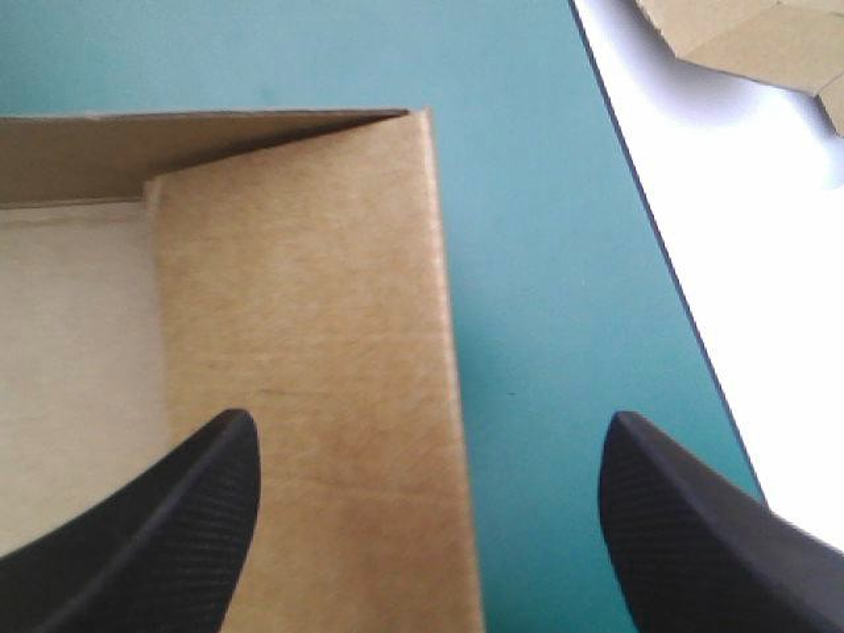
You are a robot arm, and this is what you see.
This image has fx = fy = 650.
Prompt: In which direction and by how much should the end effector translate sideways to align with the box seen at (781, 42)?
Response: right 0.170 meters

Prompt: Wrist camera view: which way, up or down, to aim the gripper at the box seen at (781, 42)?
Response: up

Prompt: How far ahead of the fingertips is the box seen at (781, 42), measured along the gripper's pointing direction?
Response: 0.233 meters

